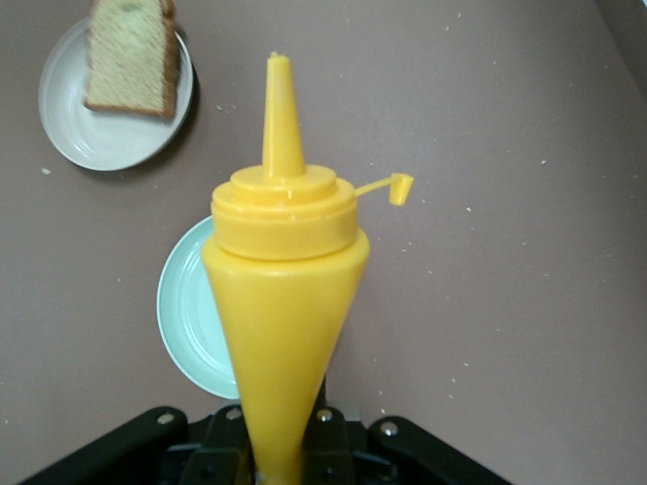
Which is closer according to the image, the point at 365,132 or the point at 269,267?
the point at 269,267

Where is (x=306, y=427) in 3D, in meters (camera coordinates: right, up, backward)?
(-0.006, -0.053, -0.113)

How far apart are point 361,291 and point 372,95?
0.217 metres

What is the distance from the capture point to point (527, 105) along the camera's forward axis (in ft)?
1.325

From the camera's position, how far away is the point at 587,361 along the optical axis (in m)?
0.367

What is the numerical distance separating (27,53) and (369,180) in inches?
19.55

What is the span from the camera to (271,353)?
0.090 meters

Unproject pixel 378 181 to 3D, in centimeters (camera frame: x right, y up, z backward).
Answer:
(5.6, 6.7, -41.9)

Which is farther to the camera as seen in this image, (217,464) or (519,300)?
(519,300)

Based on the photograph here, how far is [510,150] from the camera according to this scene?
0.402 metres

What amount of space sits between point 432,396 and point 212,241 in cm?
35.5

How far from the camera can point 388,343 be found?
0.400m

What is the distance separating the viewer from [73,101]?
0.488 metres

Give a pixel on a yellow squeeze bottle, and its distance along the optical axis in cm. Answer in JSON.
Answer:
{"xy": [283, 303], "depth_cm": 8.4}

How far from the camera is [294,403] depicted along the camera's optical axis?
100mm

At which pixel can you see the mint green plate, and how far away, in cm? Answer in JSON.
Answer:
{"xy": [187, 303], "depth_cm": 43.4}

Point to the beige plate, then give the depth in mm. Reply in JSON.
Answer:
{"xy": [102, 141], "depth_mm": 481}

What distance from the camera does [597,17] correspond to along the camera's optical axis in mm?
402

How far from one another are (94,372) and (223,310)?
45.9 centimetres

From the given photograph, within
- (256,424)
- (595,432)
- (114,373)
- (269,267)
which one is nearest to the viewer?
(269,267)
